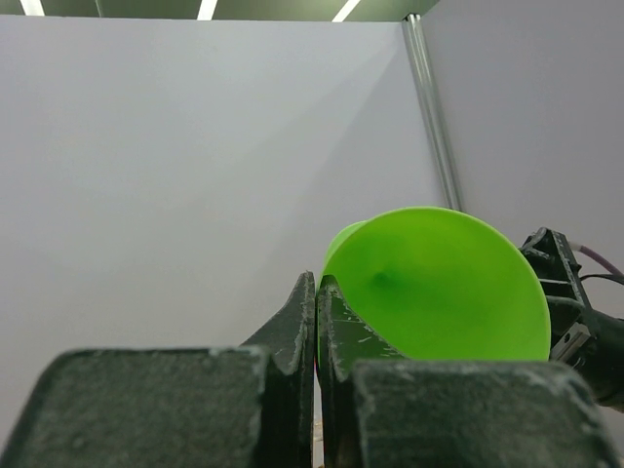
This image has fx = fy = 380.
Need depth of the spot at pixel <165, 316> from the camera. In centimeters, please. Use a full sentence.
Measured from the camera, the spot at pixel <165, 316> is 63.8 centimeters away.
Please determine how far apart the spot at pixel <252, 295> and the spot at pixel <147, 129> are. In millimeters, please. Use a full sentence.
The distance separating the spot at pixel <252, 295> and the spot at pixel <147, 129> is roughly 344 millimeters.
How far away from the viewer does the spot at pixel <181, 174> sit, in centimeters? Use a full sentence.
The z-distance from the camera to the spot at pixel <181, 174> is 66.6 centimeters.
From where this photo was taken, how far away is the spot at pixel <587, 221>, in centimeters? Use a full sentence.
In camera coordinates, the spot at pixel <587, 221> has a depth of 67.2 centimeters.
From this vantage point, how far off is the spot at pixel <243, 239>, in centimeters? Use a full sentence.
Along the camera's viewing axis, the spot at pixel <243, 239> is 70.7 centimeters out.
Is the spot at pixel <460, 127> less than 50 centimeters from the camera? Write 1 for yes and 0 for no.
0
